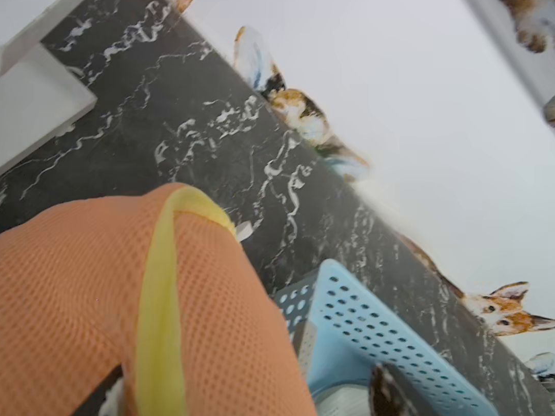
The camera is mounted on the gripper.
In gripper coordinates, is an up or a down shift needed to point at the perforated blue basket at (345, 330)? down
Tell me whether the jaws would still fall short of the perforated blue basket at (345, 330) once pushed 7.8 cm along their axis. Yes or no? yes
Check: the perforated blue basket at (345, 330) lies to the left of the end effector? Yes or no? no
